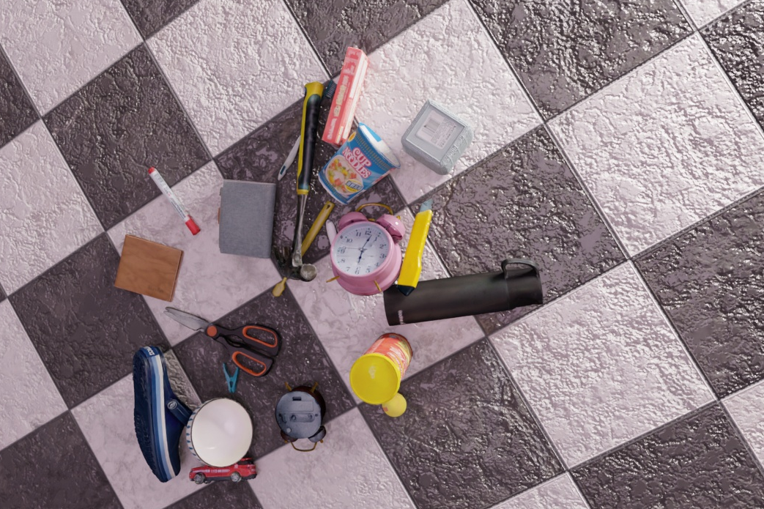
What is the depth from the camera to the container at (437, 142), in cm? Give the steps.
Edge pixels: (412, 120), (462, 154)
True size across the line of sight ~ 9.4 cm
Apparent size = sqrt((462 - 412)**2 + (154 - 120)**2) = 60 px
Focal length ~ 670 px
Depth = focal length * true size / apparent size = 670 * 9.4 / 60 = 105.0 cm
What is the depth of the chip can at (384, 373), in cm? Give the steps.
Edge pixels: (408, 342), (355, 395)
True size across the line of sight ~ 11.6 cm
Apparent size = sqrt((408 - 355)**2 + (395 - 342)**2) = 75 px
Depth = focal length * true size / apparent size = 670 * 11.6 / 75 = 103.6 cm
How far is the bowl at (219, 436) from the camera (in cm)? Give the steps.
Edge pixels: (219, 398), (219, 467)
True size across the line of sight ~ 12.1 cm
Apparent size = 467 - 398 = 69 px
Depth = focal length * true size / apparent size = 670 * 12.1 / 69 = 117.5 cm
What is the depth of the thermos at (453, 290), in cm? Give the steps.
Edge pixels: (385, 308), (540, 279)
True size across the line of sight ~ 25.2 cm
Apparent size = sqrt((540 - 385)**2 + (308 - 279)**2) = 158 px
Depth = focal length * true size / apparent size = 670 * 25.2 / 158 = 106.9 cm
